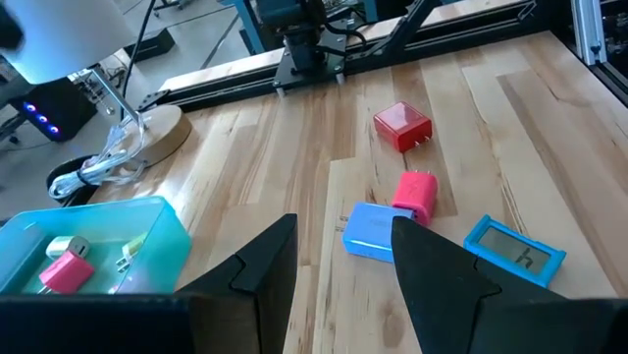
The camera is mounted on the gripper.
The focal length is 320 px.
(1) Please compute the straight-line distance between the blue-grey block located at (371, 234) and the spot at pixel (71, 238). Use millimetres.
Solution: 378
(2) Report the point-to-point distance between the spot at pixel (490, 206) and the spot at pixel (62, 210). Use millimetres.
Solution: 483
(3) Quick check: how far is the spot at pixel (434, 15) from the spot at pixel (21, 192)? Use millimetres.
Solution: 3032
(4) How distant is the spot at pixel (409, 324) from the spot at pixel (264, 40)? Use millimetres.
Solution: 1486
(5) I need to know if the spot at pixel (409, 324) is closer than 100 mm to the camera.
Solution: no
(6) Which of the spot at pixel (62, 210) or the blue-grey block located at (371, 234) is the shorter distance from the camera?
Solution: blue-grey block located at (371, 234)
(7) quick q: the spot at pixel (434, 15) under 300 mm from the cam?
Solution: no
